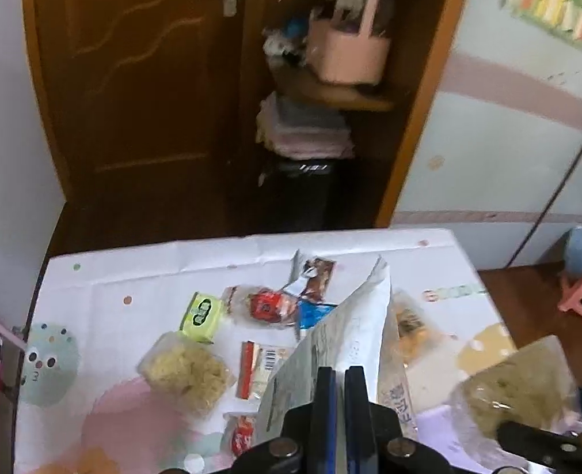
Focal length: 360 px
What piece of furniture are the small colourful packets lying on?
The small colourful packets are lying on a white table.
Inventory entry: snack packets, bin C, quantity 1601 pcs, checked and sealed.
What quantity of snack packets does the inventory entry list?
The entry lists 1601 pcs of snack packets.
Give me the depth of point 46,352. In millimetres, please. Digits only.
356
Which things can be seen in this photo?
In view are a white table, small colourful packets, clear plastic bags with yellowish contents, a dark gripper, a brown wooden cabinet and shelves with items on them.
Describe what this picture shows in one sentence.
A dark gripper reaches over a white table scattered with small packaged items and clear plastic bags, with a dark brown wooden cabinet and open shelves behind it.
